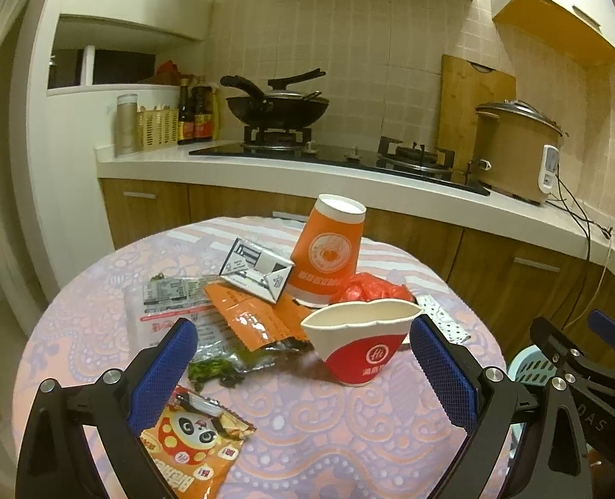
Tell me: the red plastic bag located at (369, 292) or the orange wrapper located at (248, 318), which is nearer the camera?
(a) the red plastic bag
(b) the orange wrapper
b
I'd like the distance from the camera to the small carton located at (256, 268).
(a) 137 mm
(b) 225 mm
(c) 606 mm
(d) 369 mm
b
What's the z-distance of the upturned orange cup located at (330, 253) from the camera?
(a) 272 mm
(b) 63 mm
(c) 131 mm
a
Estimate how far from the lens the purple patterned cloth located at (304, 426) is.
(a) 290 mm
(b) 178 mm
b
